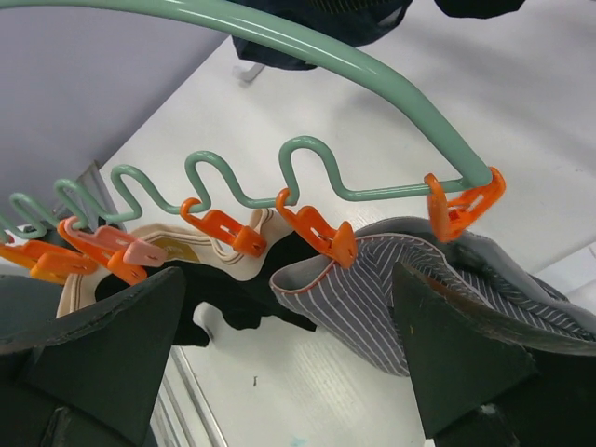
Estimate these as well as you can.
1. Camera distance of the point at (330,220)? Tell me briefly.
The depth of the point at (330,220) is 19.3 inches.
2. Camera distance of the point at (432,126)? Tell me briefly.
The depth of the point at (432,126) is 4.7 inches.
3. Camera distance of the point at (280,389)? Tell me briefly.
The depth of the point at (280,389) is 17.1 inches.
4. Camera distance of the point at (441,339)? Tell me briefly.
The depth of the point at (441,339) is 3.8 inches.
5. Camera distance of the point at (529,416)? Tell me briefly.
The depth of the point at (529,416) is 2.4 inches.
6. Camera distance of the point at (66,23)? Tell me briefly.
The depth of the point at (66,23) is 23.6 inches.
